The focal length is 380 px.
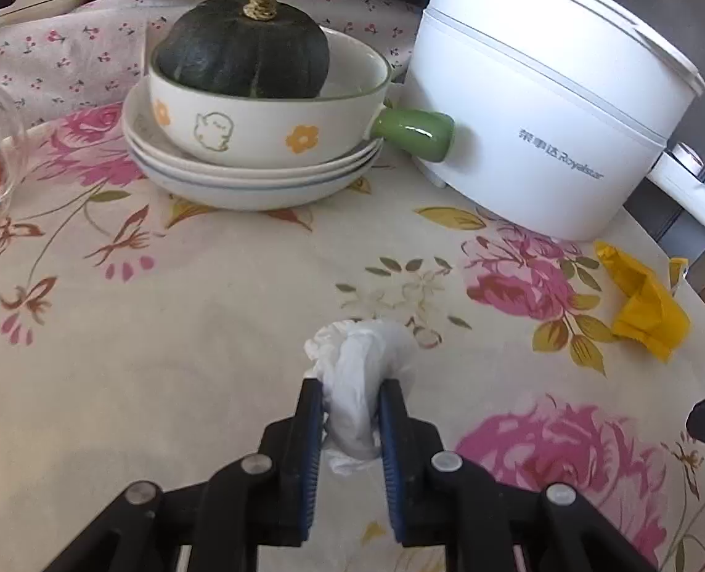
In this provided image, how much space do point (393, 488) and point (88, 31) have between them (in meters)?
0.37

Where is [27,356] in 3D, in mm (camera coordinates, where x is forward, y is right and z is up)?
(126, -153, -32)

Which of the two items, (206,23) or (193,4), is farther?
(193,4)

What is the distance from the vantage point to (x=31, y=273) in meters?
0.15

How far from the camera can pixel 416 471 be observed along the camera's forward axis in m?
0.07

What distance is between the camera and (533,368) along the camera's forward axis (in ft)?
0.61

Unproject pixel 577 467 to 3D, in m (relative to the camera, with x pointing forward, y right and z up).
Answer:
(0.150, 0.114, -0.090)

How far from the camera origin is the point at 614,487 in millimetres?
145

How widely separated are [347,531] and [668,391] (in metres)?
0.24

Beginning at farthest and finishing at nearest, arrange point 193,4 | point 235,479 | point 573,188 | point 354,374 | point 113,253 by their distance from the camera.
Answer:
point 193,4
point 573,188
point 113,253
point 354,374
point 235,479

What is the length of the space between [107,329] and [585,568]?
189 millimetres

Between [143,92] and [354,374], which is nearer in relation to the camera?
[354,374]

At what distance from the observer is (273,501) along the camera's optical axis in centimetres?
7.0

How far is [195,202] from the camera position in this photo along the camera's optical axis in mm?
194

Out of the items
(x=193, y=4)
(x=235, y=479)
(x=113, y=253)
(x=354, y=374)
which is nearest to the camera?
(x=235, y=479)

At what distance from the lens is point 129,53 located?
0.792ft

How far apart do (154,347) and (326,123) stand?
13.4 centimetres

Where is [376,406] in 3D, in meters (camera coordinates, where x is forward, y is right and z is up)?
(0.109, 0.007, -0.036)

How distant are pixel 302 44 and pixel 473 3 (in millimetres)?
108

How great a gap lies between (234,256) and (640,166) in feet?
0.87

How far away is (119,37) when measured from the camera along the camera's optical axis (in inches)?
8.88

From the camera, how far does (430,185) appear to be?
27.2 centimetres

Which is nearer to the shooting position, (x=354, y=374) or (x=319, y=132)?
(x=354, y=374)
